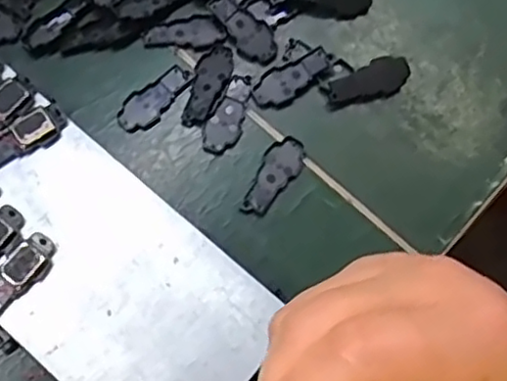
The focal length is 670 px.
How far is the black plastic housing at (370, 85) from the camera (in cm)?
30.4
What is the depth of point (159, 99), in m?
0.298
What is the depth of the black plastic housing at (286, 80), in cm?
30.3
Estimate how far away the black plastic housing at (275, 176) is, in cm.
29.2
